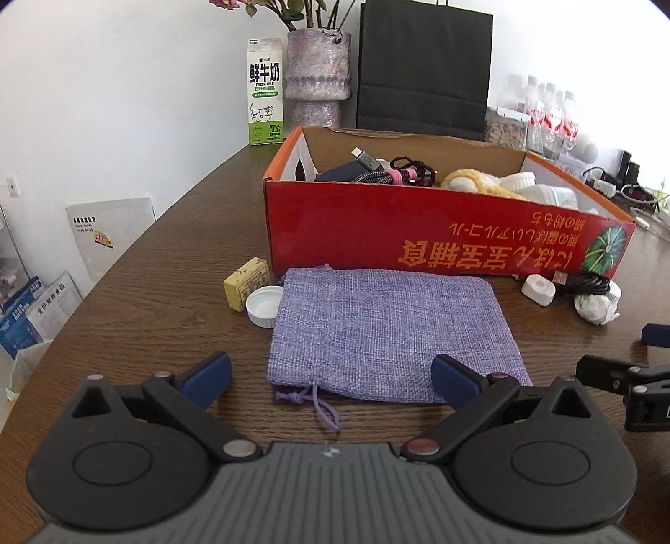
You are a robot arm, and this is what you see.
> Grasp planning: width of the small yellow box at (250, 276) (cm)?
1.7 centimeters
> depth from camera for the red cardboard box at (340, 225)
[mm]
190 millimeters
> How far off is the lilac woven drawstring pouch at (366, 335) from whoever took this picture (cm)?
16.1 centimeters
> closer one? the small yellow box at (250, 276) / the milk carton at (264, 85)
the small yellow box
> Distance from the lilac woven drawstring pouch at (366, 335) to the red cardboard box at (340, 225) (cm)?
7.0 centimeters
